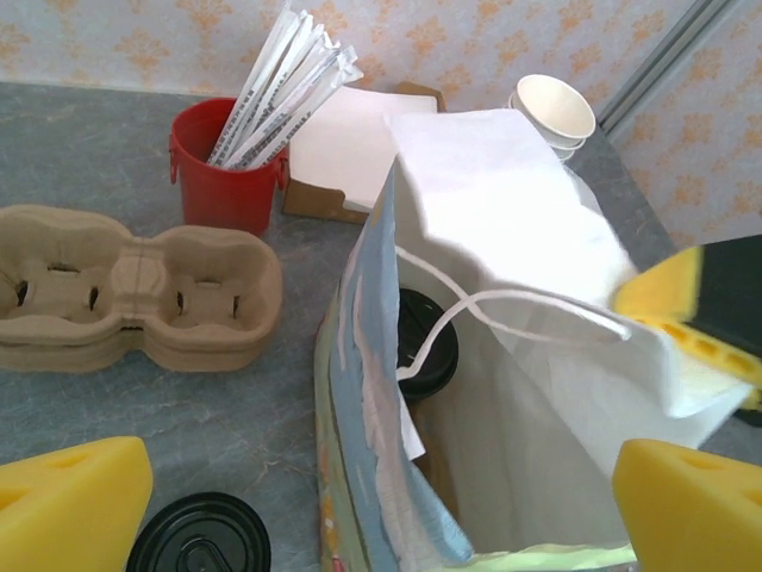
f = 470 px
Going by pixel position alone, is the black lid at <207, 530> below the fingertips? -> yes
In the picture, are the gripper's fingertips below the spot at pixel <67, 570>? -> no
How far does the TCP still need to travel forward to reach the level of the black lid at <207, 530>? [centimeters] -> 14.6 centimeters
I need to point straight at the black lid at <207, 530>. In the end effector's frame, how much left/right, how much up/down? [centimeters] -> 12.0 centimeters to the left; 22.0 centimeters down
